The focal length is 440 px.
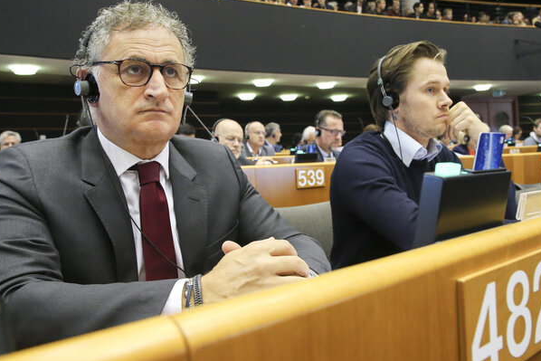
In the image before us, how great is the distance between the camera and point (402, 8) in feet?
36.5

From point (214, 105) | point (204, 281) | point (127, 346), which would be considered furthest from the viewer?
point (214, 105)

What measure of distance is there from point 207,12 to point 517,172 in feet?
18.6

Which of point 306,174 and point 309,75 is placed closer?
point 306,174

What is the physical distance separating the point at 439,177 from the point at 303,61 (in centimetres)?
807

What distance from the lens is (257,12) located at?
7956 millimetres

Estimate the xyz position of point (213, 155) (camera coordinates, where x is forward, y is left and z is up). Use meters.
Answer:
(1.34, 0.17, 0.08)

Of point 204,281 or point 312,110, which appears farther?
point 312,110

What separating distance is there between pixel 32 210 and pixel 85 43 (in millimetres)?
478

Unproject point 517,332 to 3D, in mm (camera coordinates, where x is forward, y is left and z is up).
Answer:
(601, -344, -211)

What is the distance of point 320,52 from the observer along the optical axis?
336 inches

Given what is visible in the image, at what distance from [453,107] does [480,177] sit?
115 cm

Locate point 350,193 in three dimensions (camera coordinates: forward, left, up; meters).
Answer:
(1.41, -0.26, -0.04)

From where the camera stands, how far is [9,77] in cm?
819

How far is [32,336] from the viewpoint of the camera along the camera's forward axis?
0.78m

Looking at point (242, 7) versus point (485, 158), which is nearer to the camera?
point (485, 158)

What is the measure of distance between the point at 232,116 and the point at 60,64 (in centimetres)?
546

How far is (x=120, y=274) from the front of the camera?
103cm

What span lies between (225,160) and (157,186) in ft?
0.89

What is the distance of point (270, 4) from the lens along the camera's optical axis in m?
8.04

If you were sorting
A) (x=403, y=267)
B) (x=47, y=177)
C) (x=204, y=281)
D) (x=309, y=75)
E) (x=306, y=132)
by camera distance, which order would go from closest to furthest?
(x=403, y=267) → (x=204, y=281) → (x=47, y=177) → (x=306, y=132) → (x=309, y=75)

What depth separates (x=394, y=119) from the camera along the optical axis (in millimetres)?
1607

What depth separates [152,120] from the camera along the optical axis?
3.59ft
